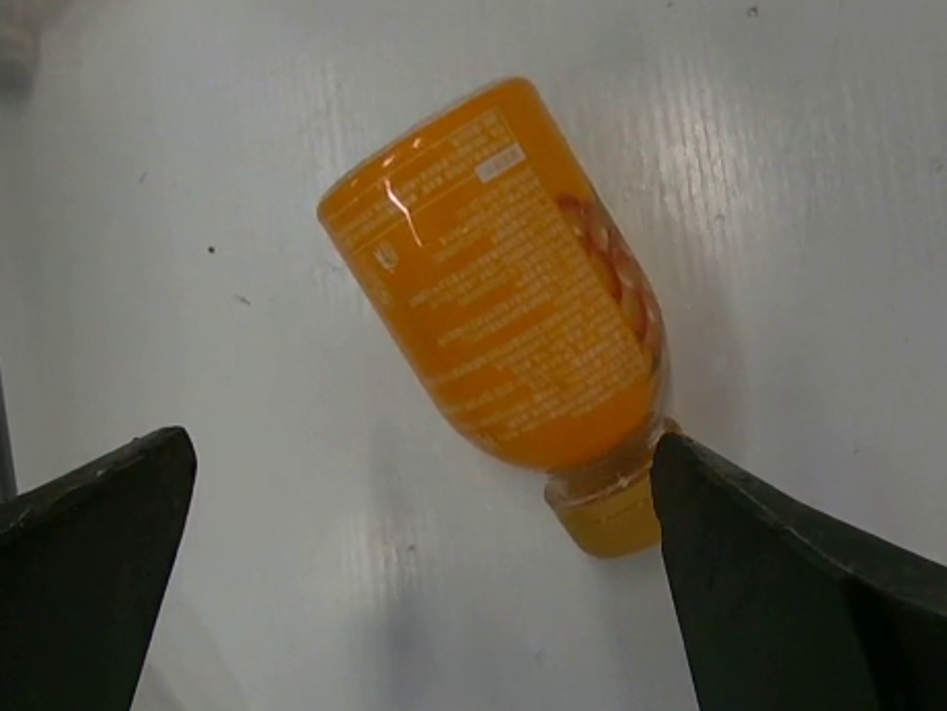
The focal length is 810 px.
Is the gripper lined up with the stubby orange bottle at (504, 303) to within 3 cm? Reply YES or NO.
YES
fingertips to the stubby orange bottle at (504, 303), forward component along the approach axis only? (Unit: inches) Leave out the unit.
1.6
